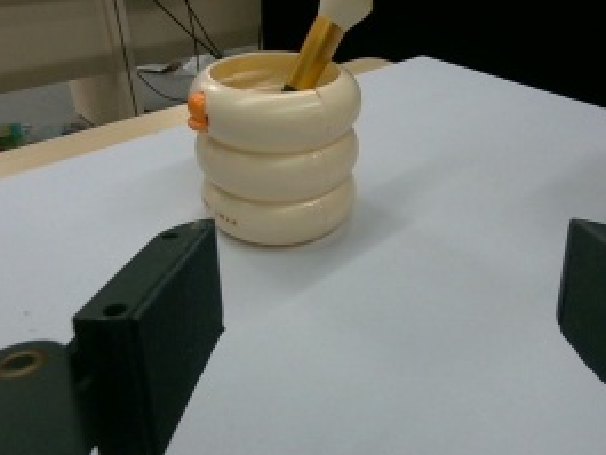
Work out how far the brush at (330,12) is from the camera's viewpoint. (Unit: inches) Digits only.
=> 11.7
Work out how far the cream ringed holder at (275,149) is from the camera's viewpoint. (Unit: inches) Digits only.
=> 10.8
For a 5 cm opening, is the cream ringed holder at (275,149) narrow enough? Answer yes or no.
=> no
